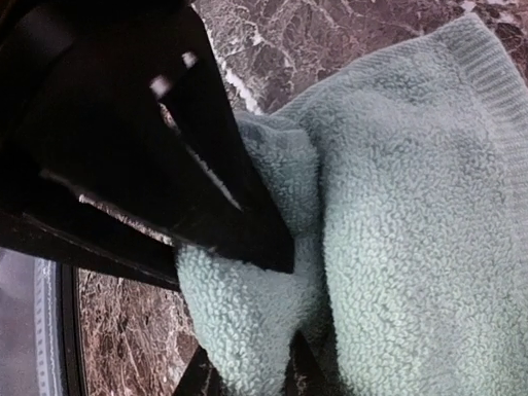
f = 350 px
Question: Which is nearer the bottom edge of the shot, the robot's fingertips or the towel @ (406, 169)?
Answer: the robot's fingertips

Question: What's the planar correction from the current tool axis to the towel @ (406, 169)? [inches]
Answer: right 1.4 / up 2.1

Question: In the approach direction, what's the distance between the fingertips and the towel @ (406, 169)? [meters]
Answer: 0.008

